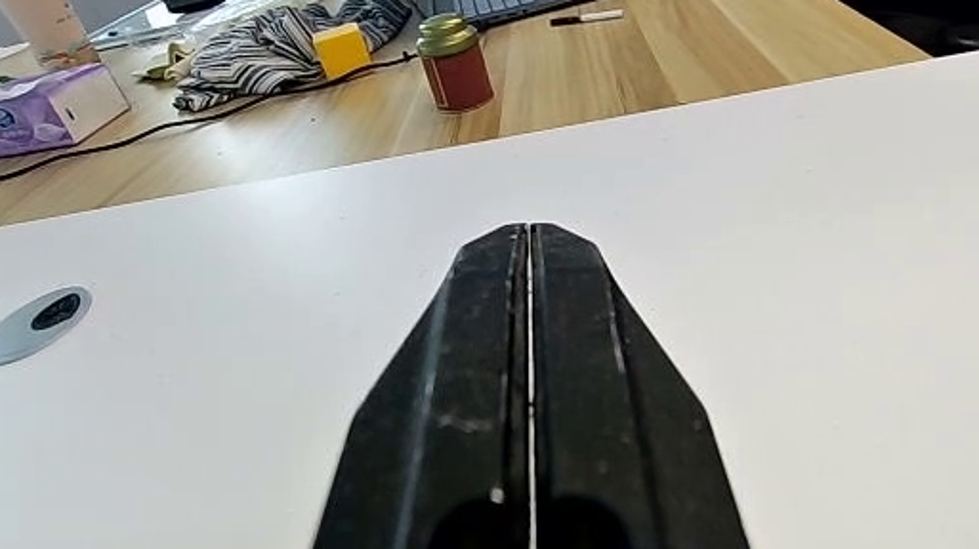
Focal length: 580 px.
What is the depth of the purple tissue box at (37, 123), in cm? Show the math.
True span ~ 7.3 cm
Opposite edges: (29, 80), (43, 149)
Apparent span = sqrt((43 - 29)**2 + (149 - 80)**2) = 70 px
Distance from the camera = focal length * true span / apparent span = 580 * 7.3 / 70 = 60.5 cm
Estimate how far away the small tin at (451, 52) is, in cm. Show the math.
True span ~ 8.1 cm
Opposite edges: (439, 15), (470, 109)
Apparent span = sqrt((470 - 439)**2 + (109 - 15)**2) = 99 px
Distance from the camera = focal length * true span / apparent span = 580 * 8.1 / 99 = 47.5 cm
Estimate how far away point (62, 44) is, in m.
0.816
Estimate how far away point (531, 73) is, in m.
0.532
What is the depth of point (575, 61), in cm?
53.6
